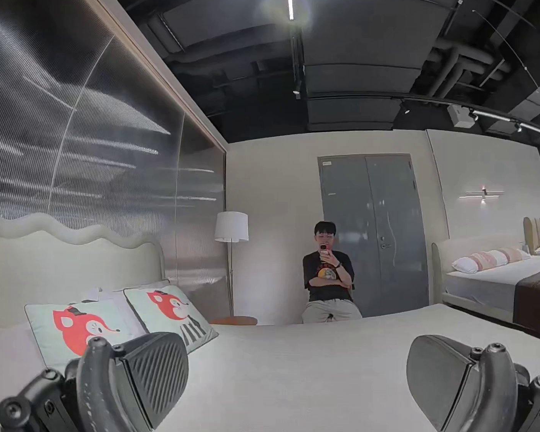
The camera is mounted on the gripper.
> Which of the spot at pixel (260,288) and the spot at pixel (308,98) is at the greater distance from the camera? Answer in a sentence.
I think the spot at pixel (260,288).
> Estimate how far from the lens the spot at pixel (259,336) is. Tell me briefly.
Approximately 3.5 feet.
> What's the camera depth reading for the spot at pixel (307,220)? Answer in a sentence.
I'd say 9.5 feet.
